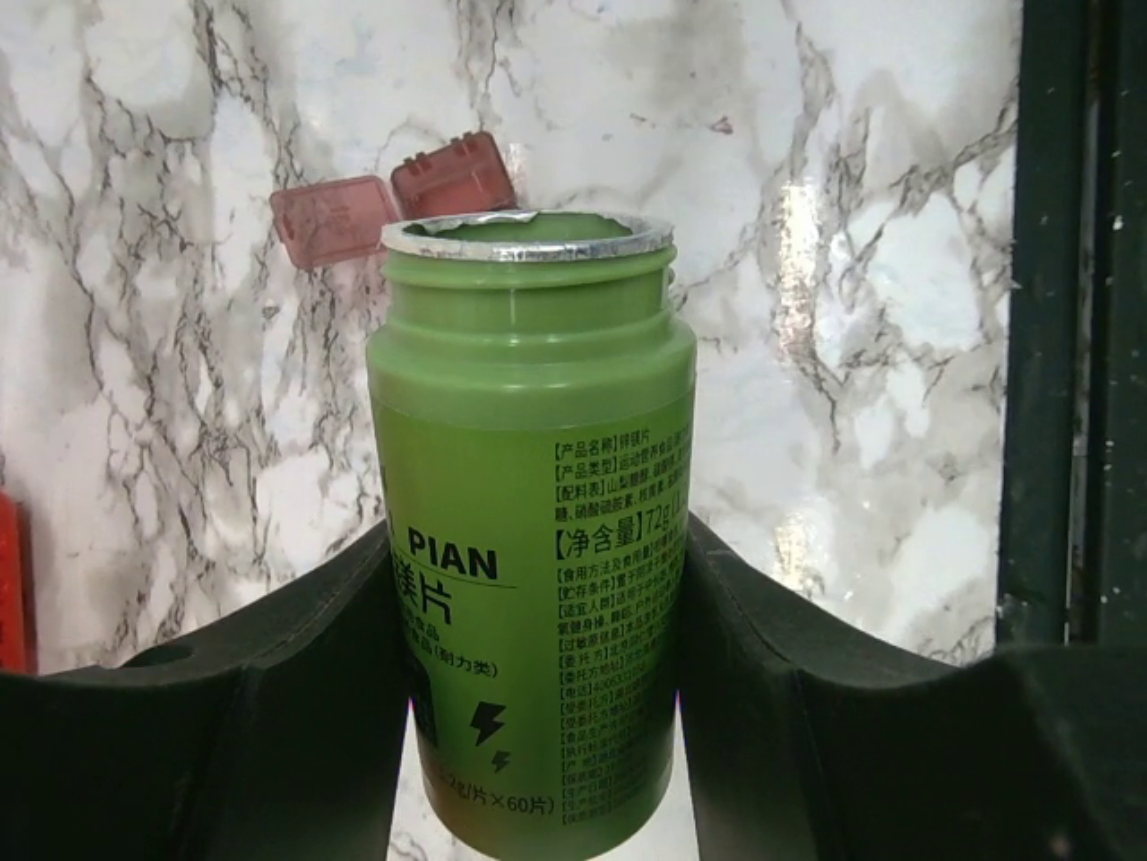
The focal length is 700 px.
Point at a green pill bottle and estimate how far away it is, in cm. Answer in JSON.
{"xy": [529, 521], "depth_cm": 9.0}
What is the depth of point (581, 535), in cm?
9.2
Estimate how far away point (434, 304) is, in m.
0.085
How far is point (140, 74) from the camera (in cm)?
26.8
